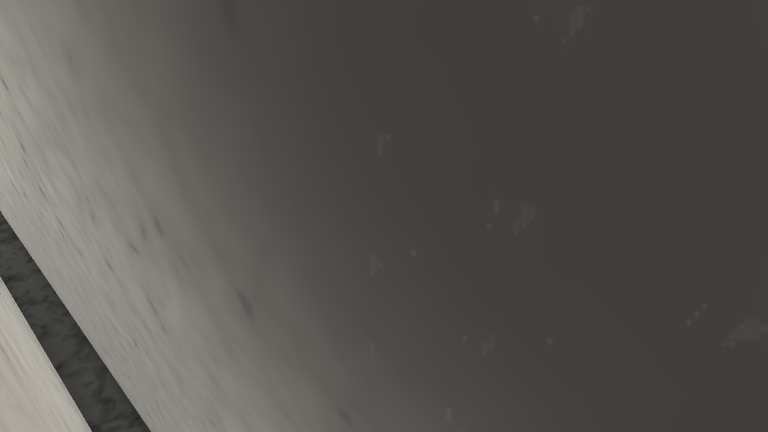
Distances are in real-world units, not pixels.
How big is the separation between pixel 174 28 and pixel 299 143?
0.076 meters

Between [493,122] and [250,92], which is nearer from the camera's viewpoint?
[493,122]

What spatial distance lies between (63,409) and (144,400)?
1.767ft

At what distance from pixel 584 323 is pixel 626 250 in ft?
0.074

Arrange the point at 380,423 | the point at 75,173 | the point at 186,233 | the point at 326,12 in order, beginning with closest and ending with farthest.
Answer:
1. the point at 326,12
2. the point at 380,423
3. the point at 186,233
4. the point at 75,173

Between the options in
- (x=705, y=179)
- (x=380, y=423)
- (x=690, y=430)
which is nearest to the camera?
(x=705, y=179)

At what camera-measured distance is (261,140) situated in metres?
0.175

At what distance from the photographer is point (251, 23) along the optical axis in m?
0.148

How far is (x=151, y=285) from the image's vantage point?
1.398 feet

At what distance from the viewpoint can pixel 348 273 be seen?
17.2cm

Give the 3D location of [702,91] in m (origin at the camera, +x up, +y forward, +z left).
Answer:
(0.018, 0.073, -0.047)

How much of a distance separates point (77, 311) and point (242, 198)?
4.105ft

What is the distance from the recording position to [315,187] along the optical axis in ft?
0.534

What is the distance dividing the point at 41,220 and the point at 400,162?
0.962 m

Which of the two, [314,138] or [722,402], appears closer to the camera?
[722,402]

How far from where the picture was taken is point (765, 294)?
7.9 centimetres

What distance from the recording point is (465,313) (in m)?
0.135

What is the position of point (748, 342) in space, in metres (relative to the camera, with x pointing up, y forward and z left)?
(-0.022, 0.084, -0.062)

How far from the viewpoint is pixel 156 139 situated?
25.4 centimetres

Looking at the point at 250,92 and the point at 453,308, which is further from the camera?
the point at 250,92

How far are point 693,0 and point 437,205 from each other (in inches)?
2.71

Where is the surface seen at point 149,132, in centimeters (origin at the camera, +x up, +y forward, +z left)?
(4.4, 25.7, 12.3)

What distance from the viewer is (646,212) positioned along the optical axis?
87 millimetres
